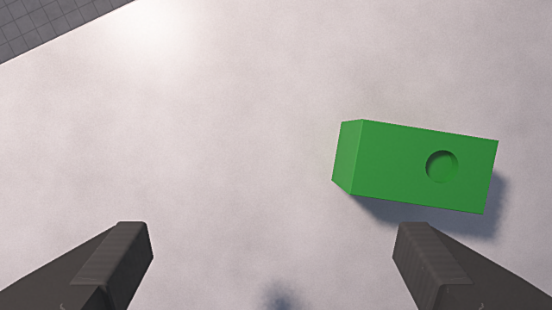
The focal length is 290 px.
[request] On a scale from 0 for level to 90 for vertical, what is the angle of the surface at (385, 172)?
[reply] 0 deg.
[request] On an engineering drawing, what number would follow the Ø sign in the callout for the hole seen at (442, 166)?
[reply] 16 mm.
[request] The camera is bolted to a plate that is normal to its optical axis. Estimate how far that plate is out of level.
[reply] 5 deg.
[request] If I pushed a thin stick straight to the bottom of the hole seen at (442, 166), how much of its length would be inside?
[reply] 5 mm.
